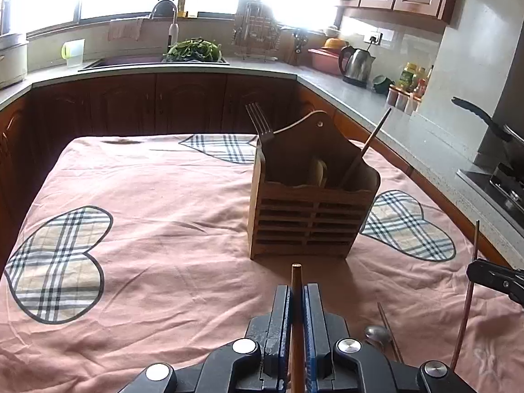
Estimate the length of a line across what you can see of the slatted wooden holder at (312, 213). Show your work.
Physical size ≈ 19.1 cm
Edges: (314, 111), (314, 256)
Size in pixels = 256 - 111 = 145 px
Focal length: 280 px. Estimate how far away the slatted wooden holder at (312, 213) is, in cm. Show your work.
Depth = focal length * physical size / size in pixels = 280 * 19.1 / 145 = 36.9 cm
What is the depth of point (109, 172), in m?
0.44
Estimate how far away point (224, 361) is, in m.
0.07
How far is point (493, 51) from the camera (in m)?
0.64
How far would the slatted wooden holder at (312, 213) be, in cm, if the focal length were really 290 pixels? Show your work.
Depth = focal length * physical size / size in pixels = 290 * 19.1 / 145 = 38.2 cm
